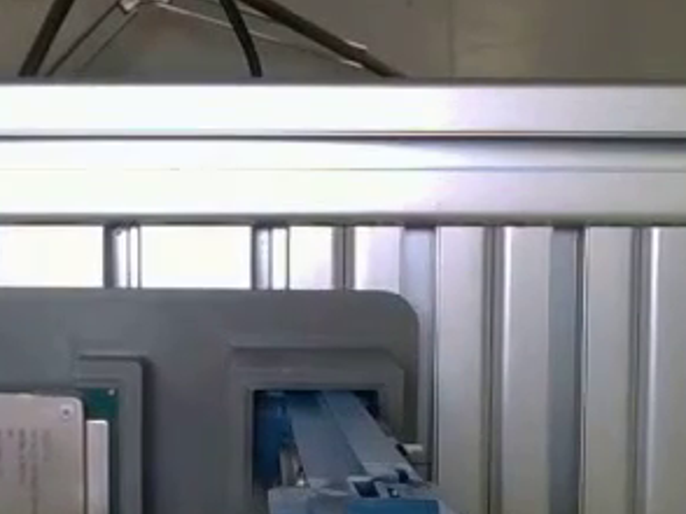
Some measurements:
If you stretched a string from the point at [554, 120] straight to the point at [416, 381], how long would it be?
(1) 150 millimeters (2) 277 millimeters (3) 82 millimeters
(3)
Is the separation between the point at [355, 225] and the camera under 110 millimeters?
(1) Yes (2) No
(2)
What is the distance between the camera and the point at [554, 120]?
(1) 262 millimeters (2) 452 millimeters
(1)
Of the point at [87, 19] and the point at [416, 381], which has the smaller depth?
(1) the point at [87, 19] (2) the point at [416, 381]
(2)
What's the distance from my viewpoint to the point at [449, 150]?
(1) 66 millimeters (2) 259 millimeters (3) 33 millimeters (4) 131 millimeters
(2)
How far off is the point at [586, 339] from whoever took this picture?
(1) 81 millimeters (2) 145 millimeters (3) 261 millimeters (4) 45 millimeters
(3)
